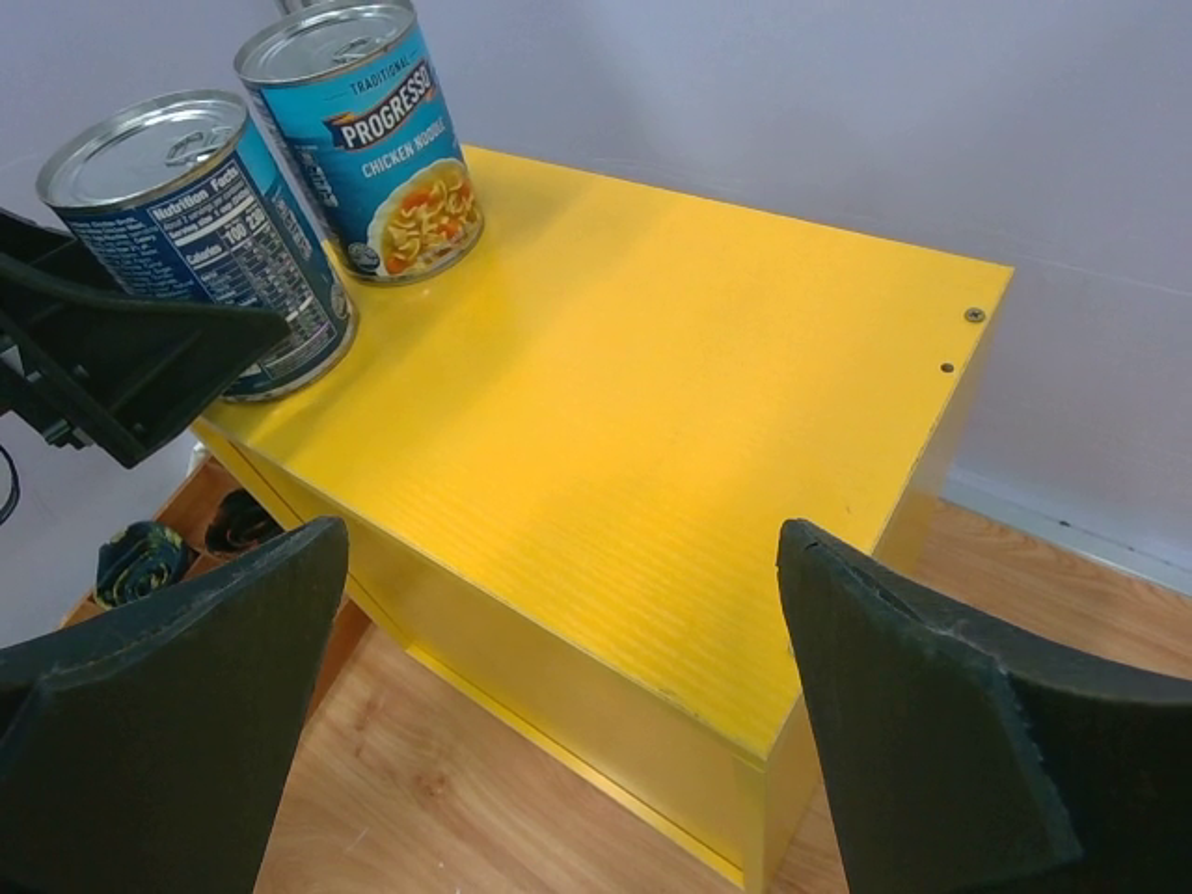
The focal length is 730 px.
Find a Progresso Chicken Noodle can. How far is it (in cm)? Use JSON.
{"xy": [341, 79], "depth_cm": 30.3}
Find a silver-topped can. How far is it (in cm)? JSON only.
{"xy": [176, 194], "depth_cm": 26.7}
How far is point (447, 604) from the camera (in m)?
0.336
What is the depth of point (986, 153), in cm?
44.2
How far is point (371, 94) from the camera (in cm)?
31.1
